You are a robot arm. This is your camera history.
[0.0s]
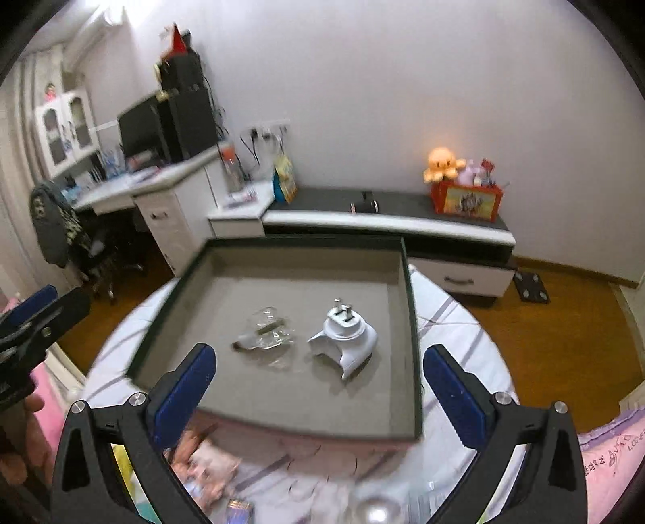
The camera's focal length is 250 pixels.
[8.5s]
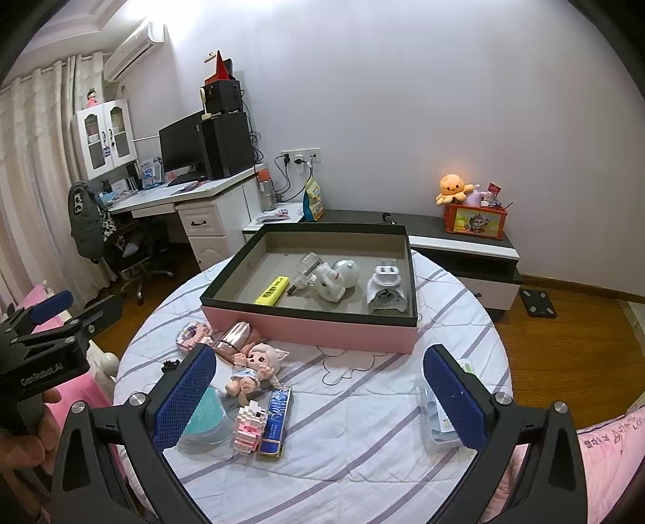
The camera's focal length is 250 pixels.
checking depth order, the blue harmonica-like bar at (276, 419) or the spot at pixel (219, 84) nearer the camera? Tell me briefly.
The blue harmonica-like bar at (276, 419) is closer.
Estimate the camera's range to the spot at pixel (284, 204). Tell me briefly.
I'd say 1571 millimetres.
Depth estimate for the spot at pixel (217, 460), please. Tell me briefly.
184 millimetres, roughly.
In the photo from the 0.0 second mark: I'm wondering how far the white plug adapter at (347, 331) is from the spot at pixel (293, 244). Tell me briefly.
They're about 160 millimetres apart.
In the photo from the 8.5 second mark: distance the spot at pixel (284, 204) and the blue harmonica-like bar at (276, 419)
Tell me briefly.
Around 1496 millimetres, point to point.
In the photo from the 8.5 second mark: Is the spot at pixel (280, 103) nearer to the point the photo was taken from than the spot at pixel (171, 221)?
Yep.
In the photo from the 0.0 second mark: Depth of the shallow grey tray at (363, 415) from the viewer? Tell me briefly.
It's roughly 203 millimetres from the lens.
